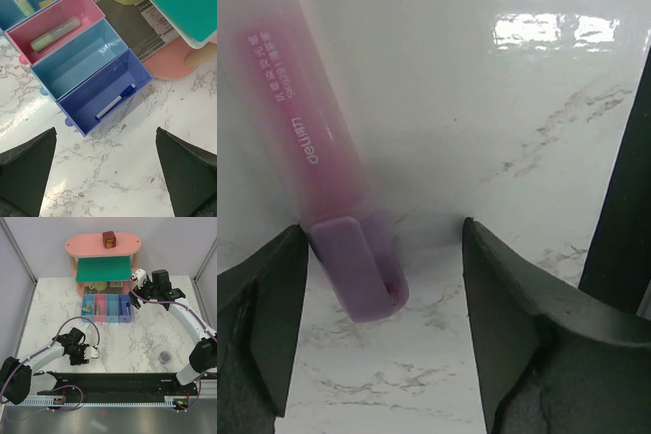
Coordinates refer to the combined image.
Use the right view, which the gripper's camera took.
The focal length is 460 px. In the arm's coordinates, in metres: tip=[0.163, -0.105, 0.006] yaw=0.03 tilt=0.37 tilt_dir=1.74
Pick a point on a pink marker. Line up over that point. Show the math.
Pink marker: pixel (294, 126)
Where the gripper would land: (384, 231)
Error right in the picture ≈ -0.021 m
Error up in the picture ≈ 0.042 m
Picture right, in the arm's axes = (cos(yaw), sin(yaw)) = (cos(0.03), sin(0.03)) = (1.000, 0.030)
Picture up, in the arm's axes = (-sin(yaw), cos(yaw)) = (-0.030, 1.000)
Move = error right · picture right + error up · picture up = -0.021 · (1.000, 0.030) + 0.042 · (-0.030, 1.000) = (-0.022, 0.041) m
Target = tip + move = (0.163, -0.105) + (-0.022, 0.041) = (0.141, -0.064) m
Length of the move = √((-0.022)² + 0.041²) = 0.047 m
Lined up before the move (within 0.02 m)? 0.047 ≥ 0.02, so no
